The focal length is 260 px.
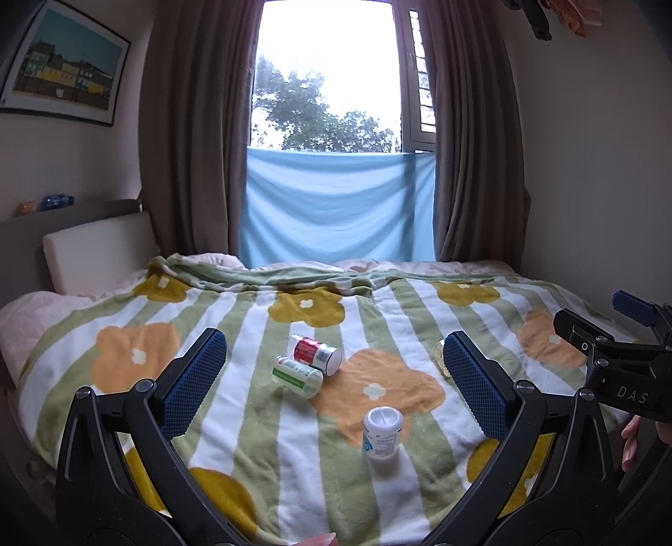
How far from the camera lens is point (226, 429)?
34.3 centimetres

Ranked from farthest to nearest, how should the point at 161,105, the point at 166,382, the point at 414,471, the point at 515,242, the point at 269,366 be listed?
the point at 515,242, the point at 161,105, the point at 269,366, the point at 414,471, the point at 166,382

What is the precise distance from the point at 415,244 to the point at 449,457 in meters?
1.262

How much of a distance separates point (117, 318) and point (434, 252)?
1498 millimetres

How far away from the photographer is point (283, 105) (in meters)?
1.209

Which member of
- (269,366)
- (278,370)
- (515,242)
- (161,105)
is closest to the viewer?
(278,370)

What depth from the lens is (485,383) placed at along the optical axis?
7.1cm

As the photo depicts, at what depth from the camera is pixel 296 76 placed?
3.834 feet

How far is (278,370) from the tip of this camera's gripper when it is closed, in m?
0.396

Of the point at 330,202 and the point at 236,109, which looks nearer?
the point at 236,109

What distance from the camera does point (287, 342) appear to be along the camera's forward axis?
631 mm

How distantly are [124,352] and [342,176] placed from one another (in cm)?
121.7

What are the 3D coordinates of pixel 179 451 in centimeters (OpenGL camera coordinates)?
(-24.6, -30.5, -26.4)

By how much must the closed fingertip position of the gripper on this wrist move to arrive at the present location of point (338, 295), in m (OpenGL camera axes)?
(0.011, -0.089, -0.722)

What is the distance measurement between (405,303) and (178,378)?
2.575ft

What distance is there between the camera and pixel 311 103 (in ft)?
4.013

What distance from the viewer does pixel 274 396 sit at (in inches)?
17.45

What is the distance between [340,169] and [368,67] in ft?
2.190

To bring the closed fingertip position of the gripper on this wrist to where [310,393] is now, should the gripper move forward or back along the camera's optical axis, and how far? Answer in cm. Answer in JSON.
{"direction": "forward", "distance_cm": 31.2}

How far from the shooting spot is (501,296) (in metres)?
0.755

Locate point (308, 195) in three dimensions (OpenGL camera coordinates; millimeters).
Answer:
(-138, 327, -1315)

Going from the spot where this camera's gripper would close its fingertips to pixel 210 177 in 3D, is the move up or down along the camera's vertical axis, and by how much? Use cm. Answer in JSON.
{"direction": "up", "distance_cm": 39.7}

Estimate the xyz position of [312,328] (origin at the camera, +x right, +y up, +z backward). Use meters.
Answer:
(-0.063, -0.194, -0.697)

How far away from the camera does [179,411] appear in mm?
64

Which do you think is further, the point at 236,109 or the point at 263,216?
the point at 263,216

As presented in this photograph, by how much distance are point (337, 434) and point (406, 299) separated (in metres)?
0.535
